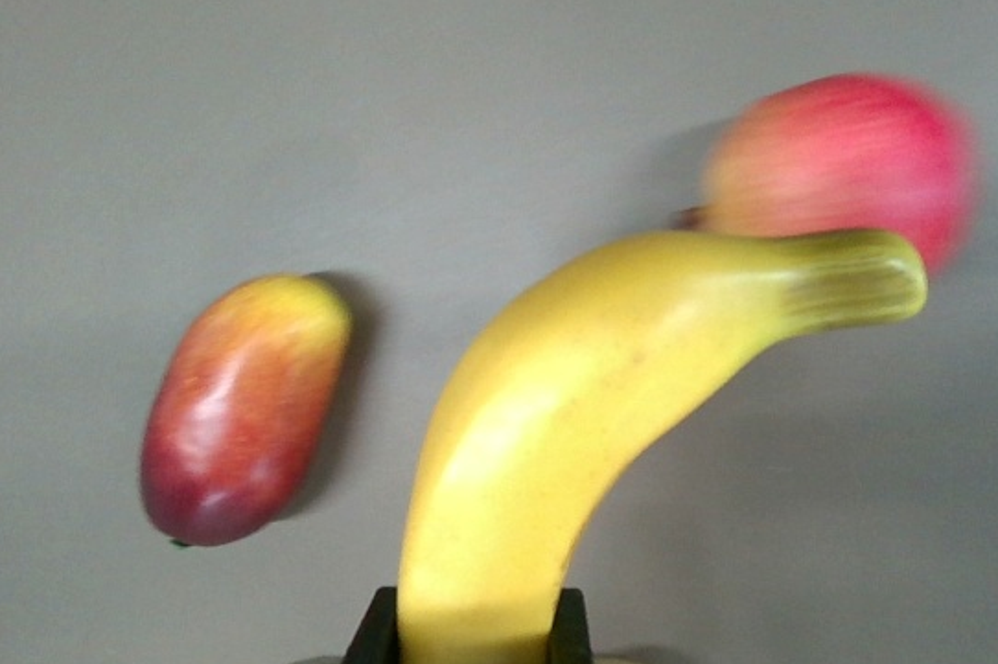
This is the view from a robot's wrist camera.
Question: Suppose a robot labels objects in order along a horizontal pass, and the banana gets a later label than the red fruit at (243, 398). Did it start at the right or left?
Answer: left

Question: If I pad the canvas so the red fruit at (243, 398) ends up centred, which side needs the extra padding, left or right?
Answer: left

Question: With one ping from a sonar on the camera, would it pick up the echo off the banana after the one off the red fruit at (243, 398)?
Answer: no

